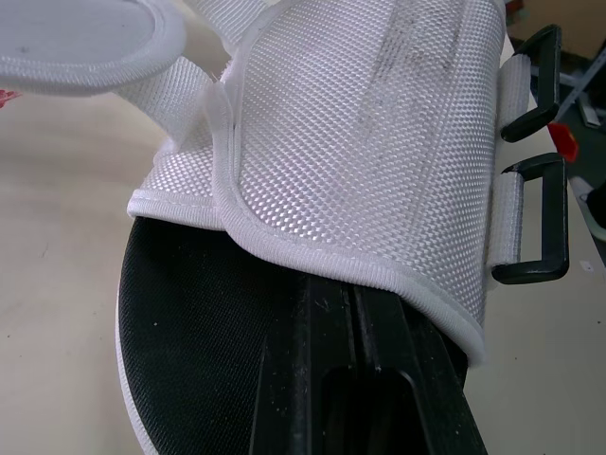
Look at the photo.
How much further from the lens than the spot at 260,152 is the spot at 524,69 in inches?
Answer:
1.9
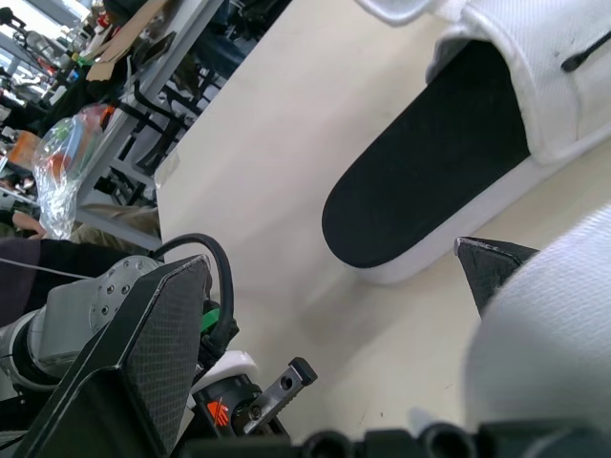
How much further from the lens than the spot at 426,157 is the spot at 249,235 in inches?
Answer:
4.8
